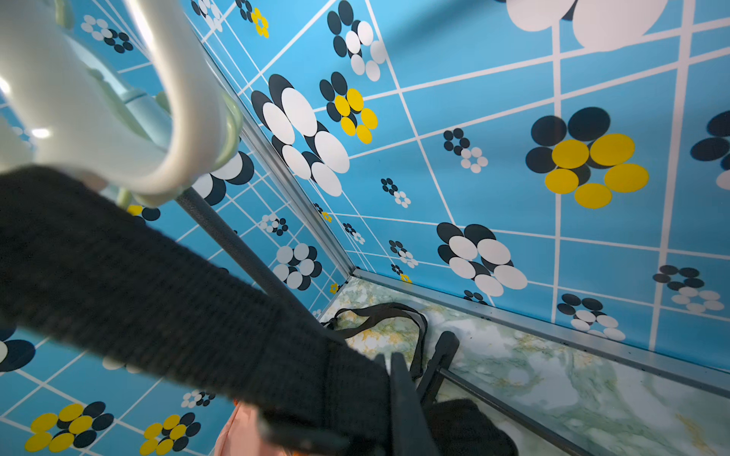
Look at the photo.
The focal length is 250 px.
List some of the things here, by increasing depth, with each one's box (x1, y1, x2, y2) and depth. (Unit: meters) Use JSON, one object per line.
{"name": "black metal rod", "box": [439, 368, 593, 456], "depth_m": 0.340}
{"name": "black metal rod", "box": [416, 331, 460, 407], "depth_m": 0.468}
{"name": "black strap", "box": [322, 302, 428, 380], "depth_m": 0.606}

